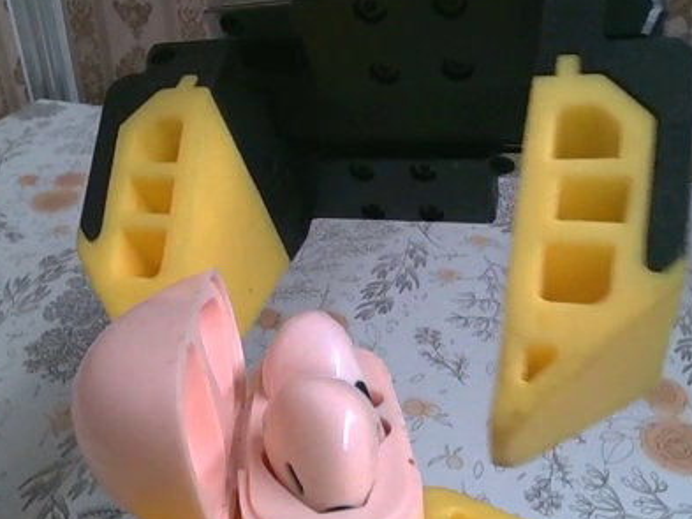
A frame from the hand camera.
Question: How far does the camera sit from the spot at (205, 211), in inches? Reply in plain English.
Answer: The depth is 5.3 inches.

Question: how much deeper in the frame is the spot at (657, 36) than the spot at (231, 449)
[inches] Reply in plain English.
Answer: It's 1.4 inches farther away.

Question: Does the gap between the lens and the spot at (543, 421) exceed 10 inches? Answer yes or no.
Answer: No.

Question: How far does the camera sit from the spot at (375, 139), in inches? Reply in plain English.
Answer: Close to 6.6 inches.

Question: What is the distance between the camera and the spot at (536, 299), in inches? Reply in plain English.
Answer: Maybe 4.2 inches.

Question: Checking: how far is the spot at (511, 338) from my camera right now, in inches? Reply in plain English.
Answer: Roughly 4.2 inches.

